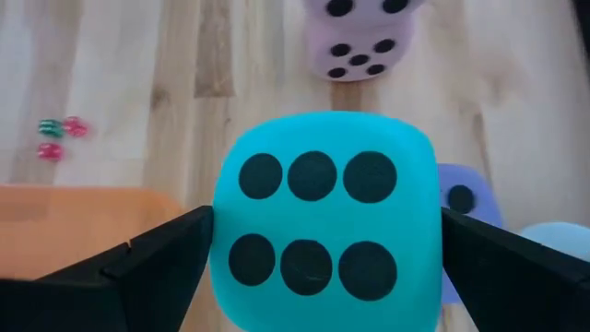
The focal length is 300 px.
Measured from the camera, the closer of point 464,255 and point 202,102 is point 464,255.
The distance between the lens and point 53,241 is 26.8 centimeters.
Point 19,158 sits 29.0 centimeters from the camera.
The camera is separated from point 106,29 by 31.5 centimeters.
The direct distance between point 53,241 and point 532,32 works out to 47.8 centimeters.
